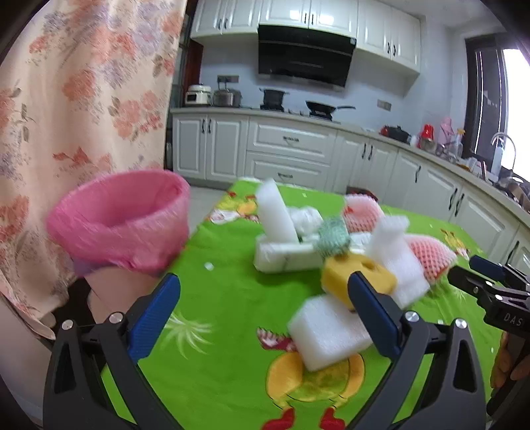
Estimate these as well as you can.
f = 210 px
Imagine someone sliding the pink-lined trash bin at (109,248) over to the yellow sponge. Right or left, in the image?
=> right
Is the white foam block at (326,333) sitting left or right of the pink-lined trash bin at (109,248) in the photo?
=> right
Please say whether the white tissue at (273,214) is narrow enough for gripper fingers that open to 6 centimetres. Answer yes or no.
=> yes
